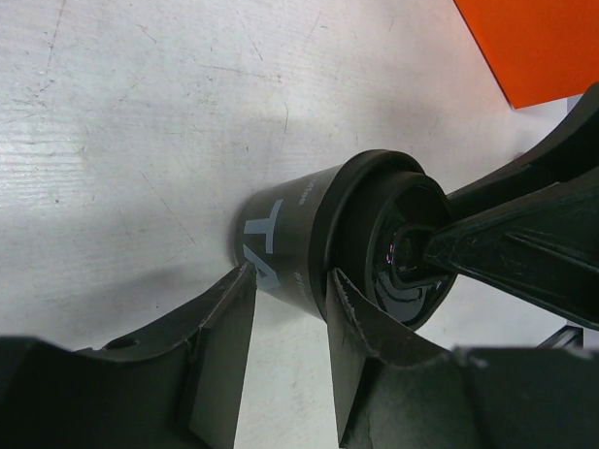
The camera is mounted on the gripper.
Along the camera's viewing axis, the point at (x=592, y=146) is 18.7 cm out.
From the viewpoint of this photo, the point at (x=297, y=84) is 25.9 cm away.
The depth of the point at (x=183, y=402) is 6.4 cm.
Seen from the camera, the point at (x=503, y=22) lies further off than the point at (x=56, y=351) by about 34.1 cm.
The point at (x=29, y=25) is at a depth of 16.6 cm.
